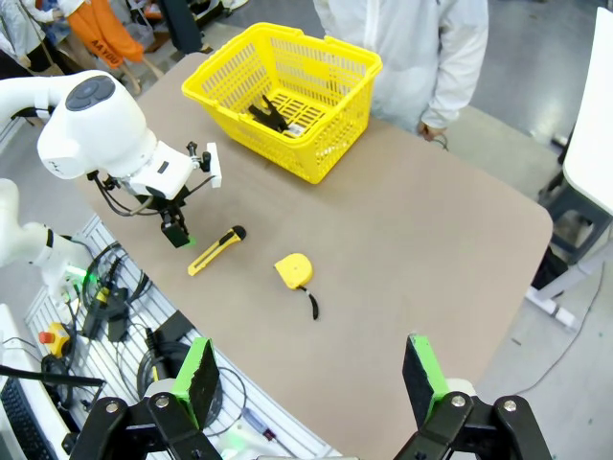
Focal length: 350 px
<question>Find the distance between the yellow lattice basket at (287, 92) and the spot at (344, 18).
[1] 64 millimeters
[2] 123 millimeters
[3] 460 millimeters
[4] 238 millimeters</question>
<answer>4</answer>
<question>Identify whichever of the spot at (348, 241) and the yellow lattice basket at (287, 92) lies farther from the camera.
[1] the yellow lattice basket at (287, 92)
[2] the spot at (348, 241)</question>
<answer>1</answer>
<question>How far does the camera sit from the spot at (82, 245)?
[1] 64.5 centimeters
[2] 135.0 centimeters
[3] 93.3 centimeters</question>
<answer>3</answer>
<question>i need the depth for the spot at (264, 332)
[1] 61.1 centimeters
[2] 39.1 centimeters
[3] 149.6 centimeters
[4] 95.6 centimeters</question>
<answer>1</answer>
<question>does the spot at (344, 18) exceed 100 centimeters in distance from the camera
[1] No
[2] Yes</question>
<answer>1</answer>
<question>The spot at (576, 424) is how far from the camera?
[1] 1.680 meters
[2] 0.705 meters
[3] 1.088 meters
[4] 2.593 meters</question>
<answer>3</answer>
